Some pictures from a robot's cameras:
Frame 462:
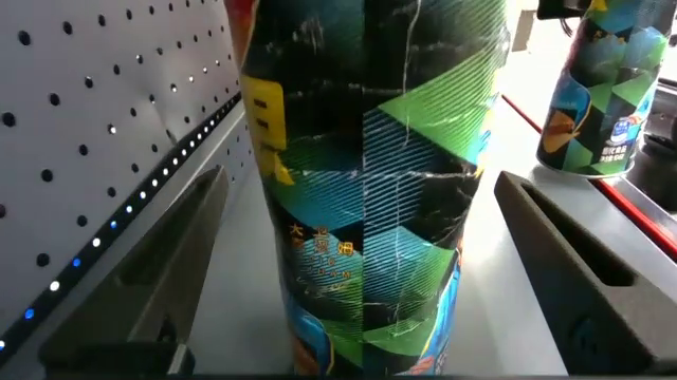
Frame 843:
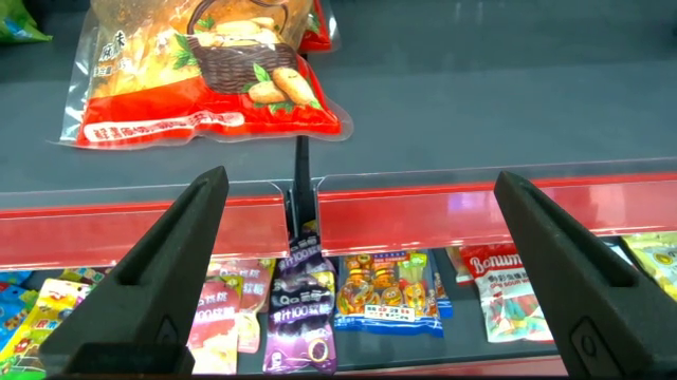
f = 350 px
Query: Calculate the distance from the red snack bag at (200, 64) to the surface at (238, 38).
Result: Approximately 2.5 centimetres.
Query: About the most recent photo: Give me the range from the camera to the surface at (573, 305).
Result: Somewhere near 8.8 centimetres.
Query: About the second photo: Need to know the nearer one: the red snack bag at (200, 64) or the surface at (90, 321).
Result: The surface at (90, 321), I think.
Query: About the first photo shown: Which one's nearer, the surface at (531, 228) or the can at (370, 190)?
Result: Looks like the can at (370, 190).
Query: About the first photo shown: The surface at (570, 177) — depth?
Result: Roughly 28.2 centimetres from the viewpoint.
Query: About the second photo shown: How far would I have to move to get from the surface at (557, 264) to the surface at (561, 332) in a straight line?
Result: Just about 1.8 centimetres.
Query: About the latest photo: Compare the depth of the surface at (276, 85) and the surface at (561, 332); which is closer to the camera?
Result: Going with the surface at (561, 332).
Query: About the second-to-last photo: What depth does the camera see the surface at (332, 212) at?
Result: It's about 7.5 centimetres away.
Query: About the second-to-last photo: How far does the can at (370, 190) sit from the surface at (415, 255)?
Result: Around 2.0 centimetres, point to point.
